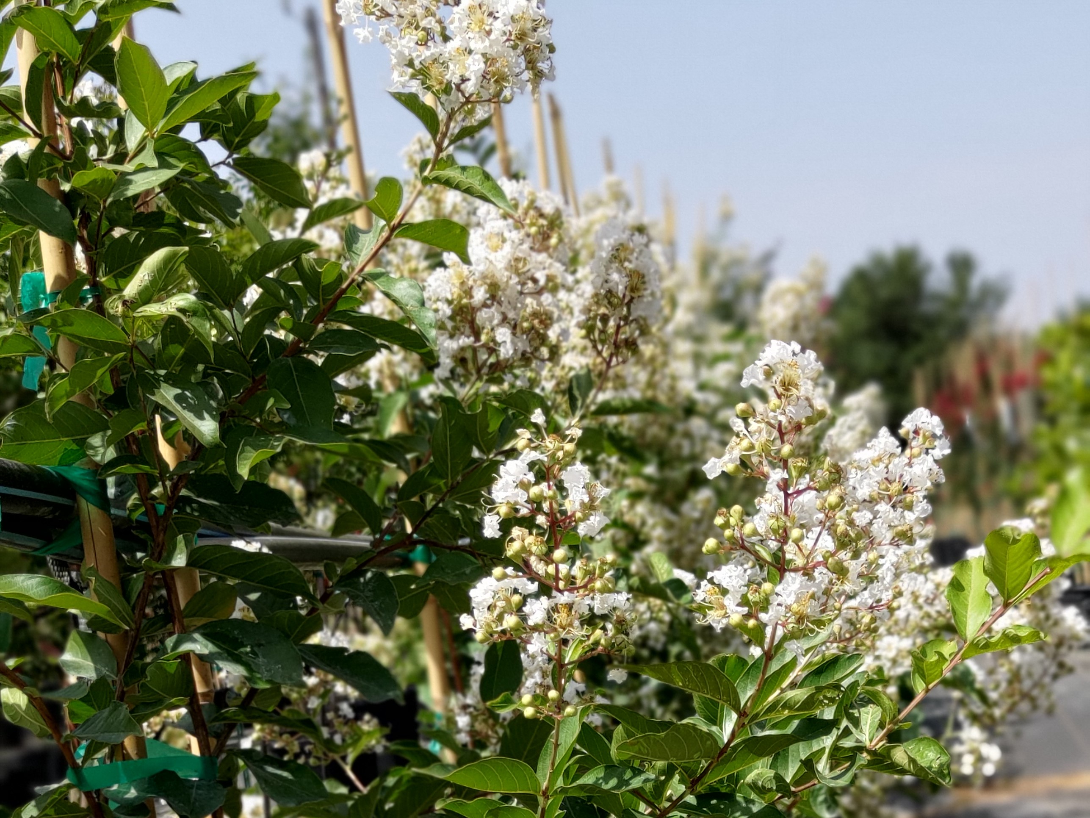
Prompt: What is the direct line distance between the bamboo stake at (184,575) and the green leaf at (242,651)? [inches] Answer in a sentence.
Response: As the crow flies, the bamboo stake at (184,575) to the green leaf at (242,651) is 5.6 inches.

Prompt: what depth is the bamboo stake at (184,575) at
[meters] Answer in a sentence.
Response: The estimated depth of the bamboo stake at (184,575) from the camera is 1.090 meters.

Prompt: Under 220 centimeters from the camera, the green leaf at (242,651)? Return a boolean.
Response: True

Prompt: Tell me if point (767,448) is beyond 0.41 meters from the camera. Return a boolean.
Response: True

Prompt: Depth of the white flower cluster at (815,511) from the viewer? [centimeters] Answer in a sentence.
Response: The white flower cluster at (815,511) has a depth from the camera of 94.2 centimeters.

